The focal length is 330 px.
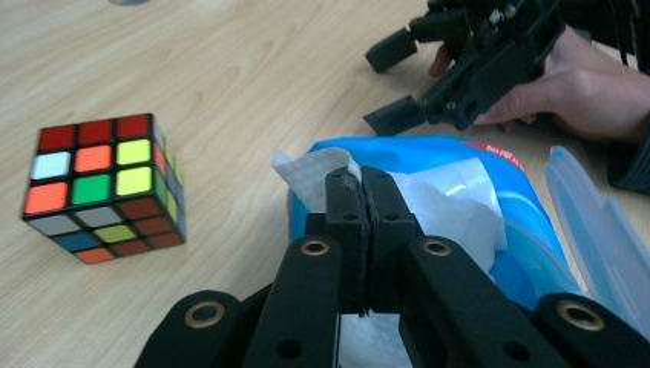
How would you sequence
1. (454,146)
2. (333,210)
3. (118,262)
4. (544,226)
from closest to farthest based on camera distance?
(333,210)
(544,226)
(454,146)
(118,262)

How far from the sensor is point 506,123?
0.262 meters

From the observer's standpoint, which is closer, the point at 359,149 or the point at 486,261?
the point at 486,261

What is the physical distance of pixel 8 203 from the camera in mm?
208

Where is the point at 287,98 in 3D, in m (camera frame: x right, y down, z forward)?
(-0.031, -0.071, 0.276)

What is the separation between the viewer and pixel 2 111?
24.8cm

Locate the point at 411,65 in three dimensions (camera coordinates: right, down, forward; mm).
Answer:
(81, -112, 312)

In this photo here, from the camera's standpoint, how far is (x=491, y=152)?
0.157 metres

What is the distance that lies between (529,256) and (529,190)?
38mm

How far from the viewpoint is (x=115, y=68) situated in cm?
28.2

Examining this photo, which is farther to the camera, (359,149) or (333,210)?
(359,149)

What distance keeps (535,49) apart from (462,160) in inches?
4.25

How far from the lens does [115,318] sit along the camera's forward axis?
6.94 inches

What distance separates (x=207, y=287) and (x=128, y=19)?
285mm

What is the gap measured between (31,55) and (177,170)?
0.654 ft

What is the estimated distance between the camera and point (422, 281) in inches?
2.56

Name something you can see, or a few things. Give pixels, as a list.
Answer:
- white wipe [311, 170]

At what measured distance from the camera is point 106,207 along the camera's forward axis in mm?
154
